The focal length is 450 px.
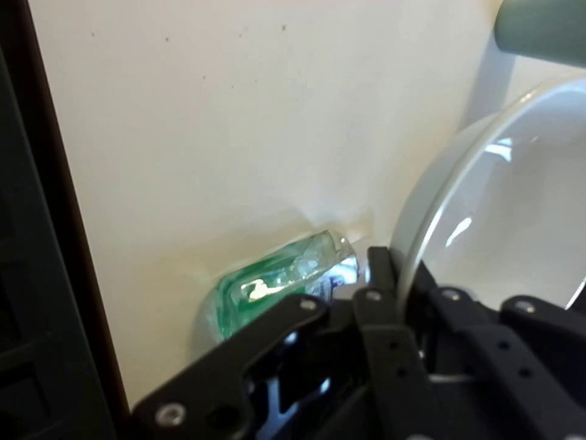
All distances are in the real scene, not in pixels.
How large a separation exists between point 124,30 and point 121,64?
0.016 metres

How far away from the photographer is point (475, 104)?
43.4 cm

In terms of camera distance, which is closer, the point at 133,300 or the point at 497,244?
the point at 497,244

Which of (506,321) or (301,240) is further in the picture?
(301,240)

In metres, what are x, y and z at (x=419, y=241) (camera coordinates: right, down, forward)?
(0.040, 0.007, 0.139)

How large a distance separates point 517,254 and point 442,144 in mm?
228

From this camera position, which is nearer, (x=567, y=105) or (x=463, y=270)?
(x=567, y=105)

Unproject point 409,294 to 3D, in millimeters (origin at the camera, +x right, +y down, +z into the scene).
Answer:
(37, 24, 140)

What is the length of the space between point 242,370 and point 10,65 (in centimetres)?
18.1

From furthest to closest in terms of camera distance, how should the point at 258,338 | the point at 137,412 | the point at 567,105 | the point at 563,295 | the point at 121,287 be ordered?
1. the point at 121,287
2. the point at 563,295
3. the point at 567,105
4. the point at 258,338
5. the point at 137,412

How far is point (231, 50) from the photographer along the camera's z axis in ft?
0.855

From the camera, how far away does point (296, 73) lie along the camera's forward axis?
29.3 cm

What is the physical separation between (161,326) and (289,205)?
0.120 meters

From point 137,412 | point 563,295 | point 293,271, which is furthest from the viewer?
point 293,271

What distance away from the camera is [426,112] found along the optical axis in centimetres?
39.2

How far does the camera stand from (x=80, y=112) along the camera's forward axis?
22.3 cm

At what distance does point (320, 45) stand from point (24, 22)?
0.170m

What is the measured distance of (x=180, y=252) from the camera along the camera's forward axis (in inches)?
11.19

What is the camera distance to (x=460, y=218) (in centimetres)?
20.9

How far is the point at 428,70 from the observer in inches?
14.73

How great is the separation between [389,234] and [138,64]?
266 millimetres

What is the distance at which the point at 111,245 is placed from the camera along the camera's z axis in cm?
25.5

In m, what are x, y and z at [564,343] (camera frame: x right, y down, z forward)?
(0.065, 0.030, 0.105)
